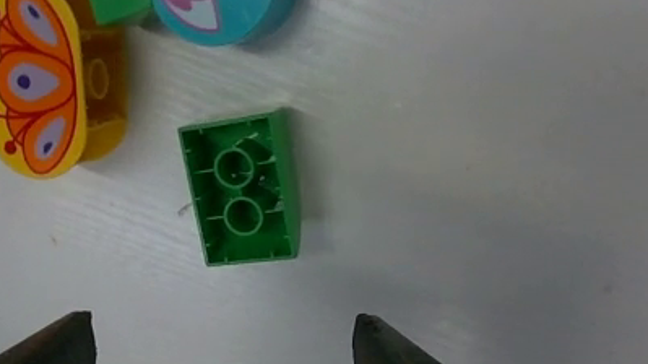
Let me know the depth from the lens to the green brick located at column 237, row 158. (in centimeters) 21.0 centimeters
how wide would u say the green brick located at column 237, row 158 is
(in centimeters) 3.4 centimeters
